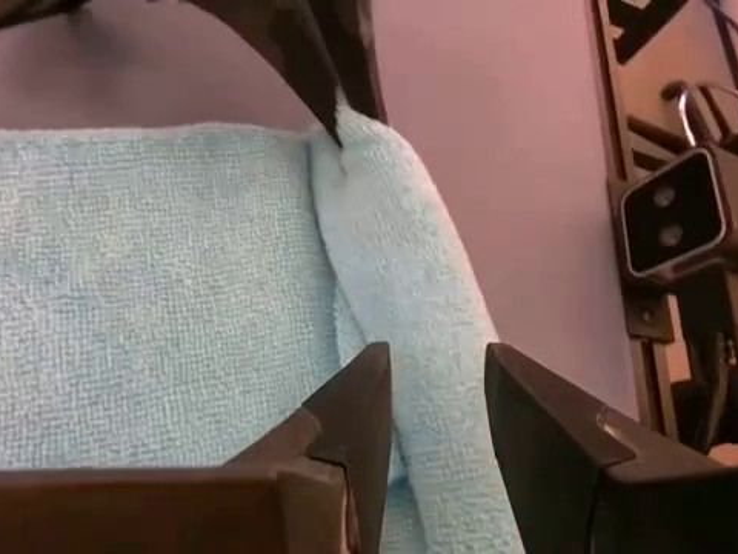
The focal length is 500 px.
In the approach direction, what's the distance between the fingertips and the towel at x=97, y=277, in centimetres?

4.6 cm

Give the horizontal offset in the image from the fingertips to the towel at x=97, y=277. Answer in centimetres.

left by 10.0 cm

